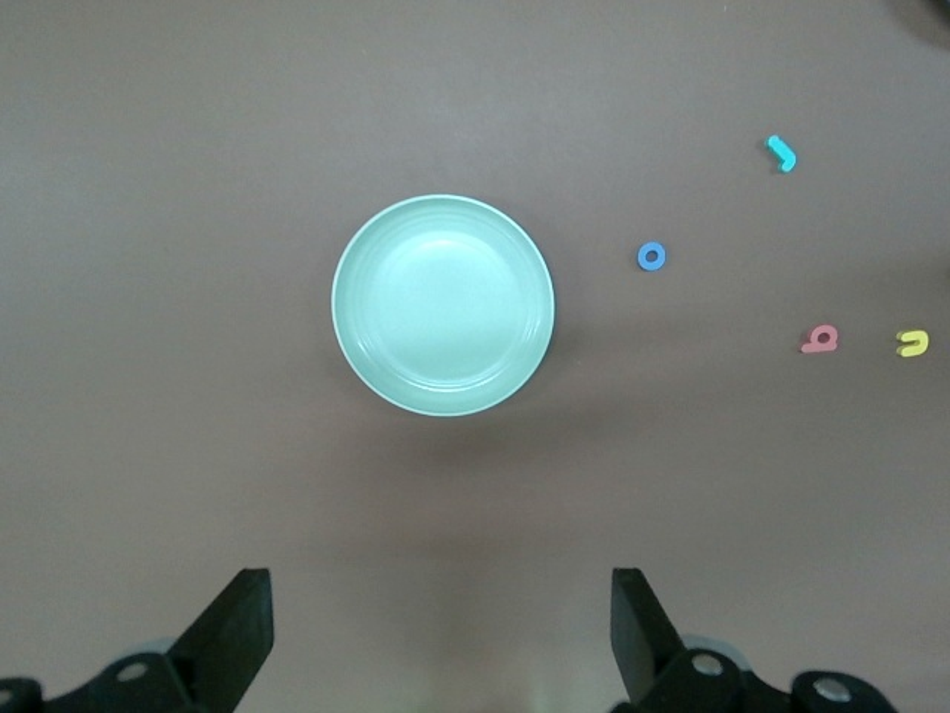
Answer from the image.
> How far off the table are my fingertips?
0.386 m
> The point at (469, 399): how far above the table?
0.017 m
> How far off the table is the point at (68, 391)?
0.000 m
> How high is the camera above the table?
0.530 m
